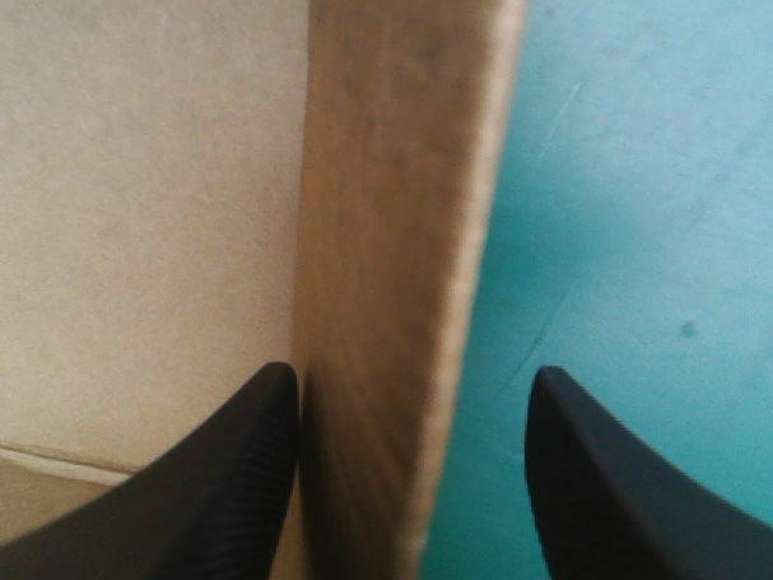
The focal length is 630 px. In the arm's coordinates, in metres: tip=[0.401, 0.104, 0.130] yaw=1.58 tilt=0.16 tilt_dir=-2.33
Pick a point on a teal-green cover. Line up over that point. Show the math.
Teal-green cover: pixel (662, 223)
Where the gripper would land: (431, 323)
Gap right in the image ≈ 0.055 m
Gap up in the image ≈ 0.028 m
Image right, in the arm's axes = (cos(yaw), sin(yaw)) = (cos(1.58), sin(1.58)) = (-0.009, 1.000)
Image up, in the arm's axes = (-sin(yaw), cos(yaw)) = (-1.000, -0.009)
Move = gap right · image right + gap up · image up = 0.055 · (-0.009, 1.000) + 0.028 · (-1.000, -0.009) = (-0.028, 0.055) m
Target = tip + move = (0.401, 0.104) + (-0.028, 0.055) = (0.373, 0.159) m
Distance to move = √((-0.028)² + 0.055²) = 0.062 m
Lined up to begin with (within 0.02 m)? 0.062 ≥ 0.02, so no
